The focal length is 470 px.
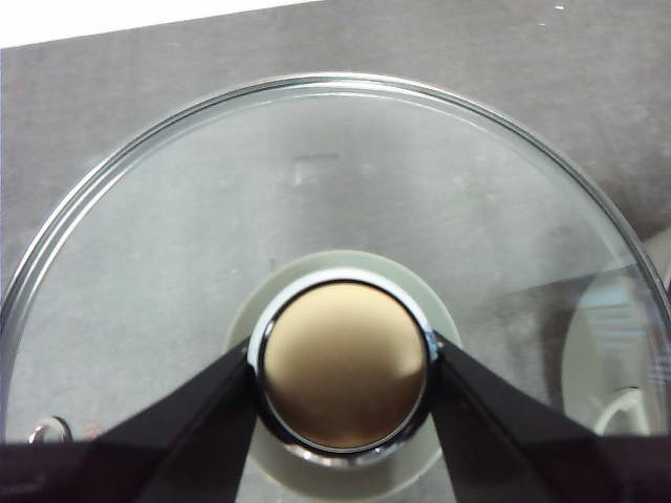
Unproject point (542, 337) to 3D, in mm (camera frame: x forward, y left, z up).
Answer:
(378, -158, -68)

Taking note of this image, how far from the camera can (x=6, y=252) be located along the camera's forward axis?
0.433 metres

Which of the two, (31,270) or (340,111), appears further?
(340,111)

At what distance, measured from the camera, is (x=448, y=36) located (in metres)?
0.490

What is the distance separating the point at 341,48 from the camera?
0.494 metres

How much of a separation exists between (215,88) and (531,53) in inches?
12.50

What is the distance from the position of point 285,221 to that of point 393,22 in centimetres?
24.8

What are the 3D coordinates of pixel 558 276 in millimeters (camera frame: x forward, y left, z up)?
(396, -178, -20)

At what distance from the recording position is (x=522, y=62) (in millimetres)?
471

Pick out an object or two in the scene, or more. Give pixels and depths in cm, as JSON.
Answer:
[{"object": "raised lid", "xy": [210, 230], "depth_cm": 43.1}]

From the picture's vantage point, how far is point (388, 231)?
16.63 inches

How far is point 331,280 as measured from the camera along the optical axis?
111mm

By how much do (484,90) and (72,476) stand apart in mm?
480

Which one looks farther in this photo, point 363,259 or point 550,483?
point 363,259

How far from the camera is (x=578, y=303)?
0.385 metres

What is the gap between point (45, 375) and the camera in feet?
1.285

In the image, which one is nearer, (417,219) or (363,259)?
(363,259)

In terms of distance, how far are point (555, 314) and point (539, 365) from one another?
44 millimetres
